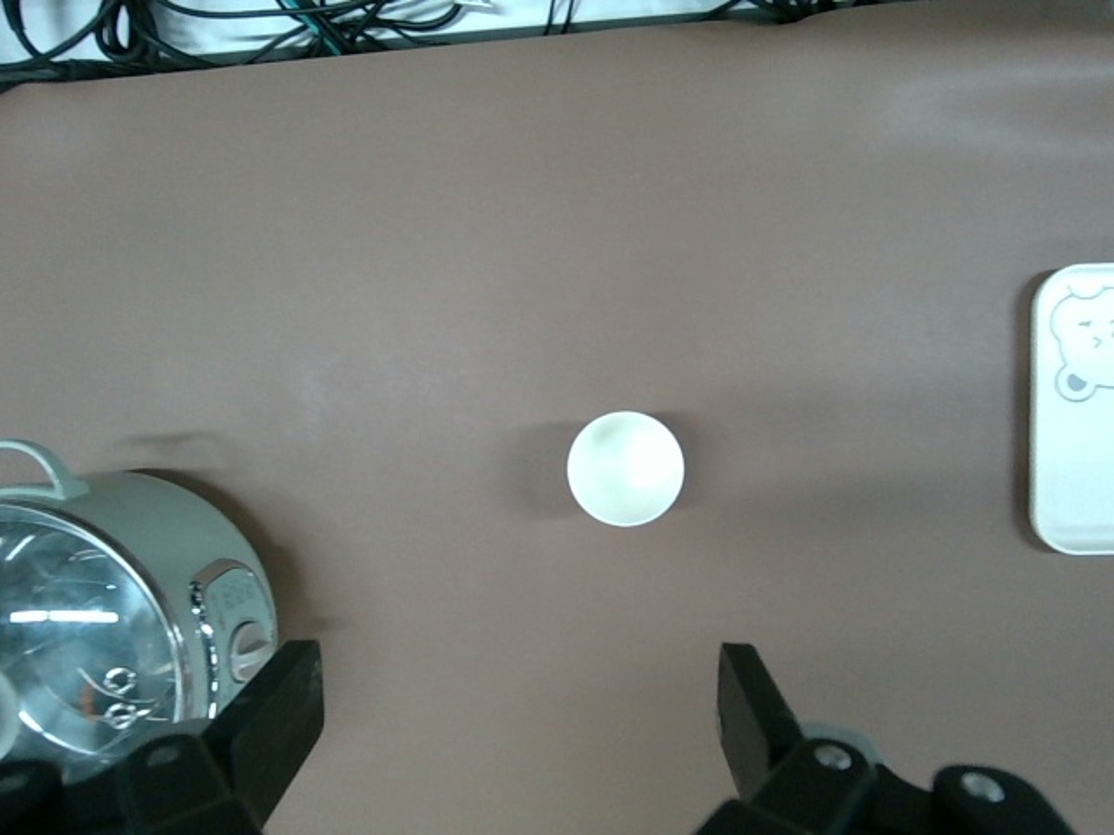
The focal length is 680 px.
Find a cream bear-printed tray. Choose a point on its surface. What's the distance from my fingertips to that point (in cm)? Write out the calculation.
Where the fingertips would meet: pixel (520, 679), depth ~ 16.4 cm
Cream bear-printed tray: pixel (1073, 305), depth ~ 51.4 cm
Ahead = object depth - fingertip depth = 51.4 - 16.4 = 35.0 cm
Right of the fingertips ~ 40.3 cm
Down from the fingertips ~ -15.4 cm
Straight-line distance = sqrt(ahead**2 + right**2 + down**2) = sqrt(35.0**2 + 40.3**2 + (-15.4)**2) = 55.6 cm
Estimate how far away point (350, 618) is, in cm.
55.1
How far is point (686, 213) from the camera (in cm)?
52.7
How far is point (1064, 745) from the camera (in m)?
0.53
